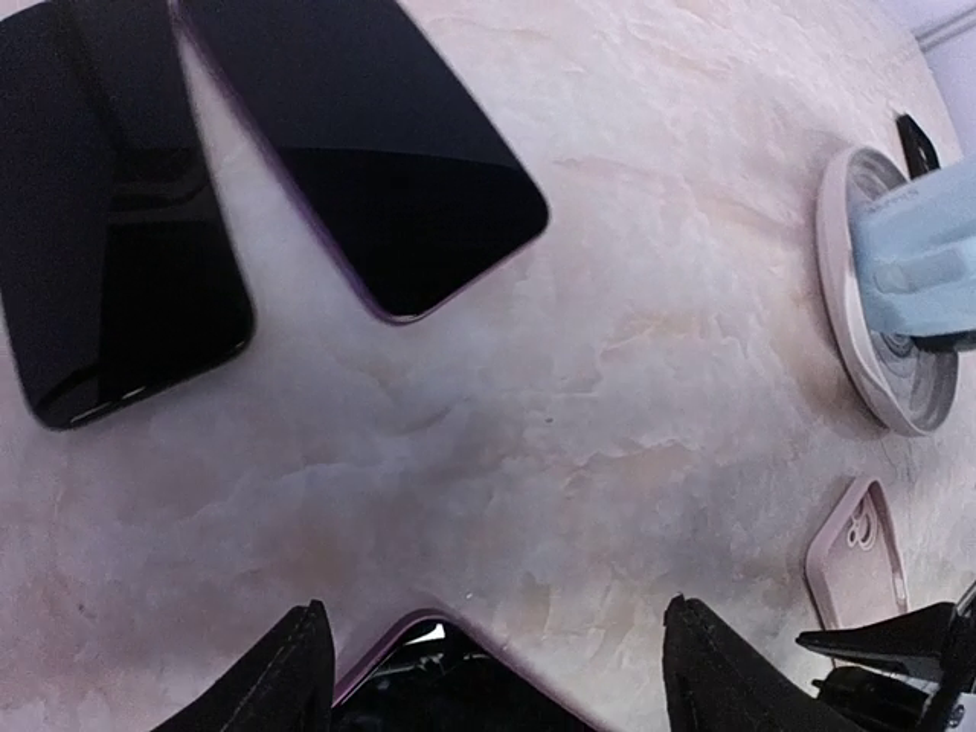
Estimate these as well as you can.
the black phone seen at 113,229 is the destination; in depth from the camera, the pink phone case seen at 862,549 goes closer
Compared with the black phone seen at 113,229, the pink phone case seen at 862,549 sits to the right in the photo.
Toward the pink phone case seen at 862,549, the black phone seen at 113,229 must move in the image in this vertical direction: down.
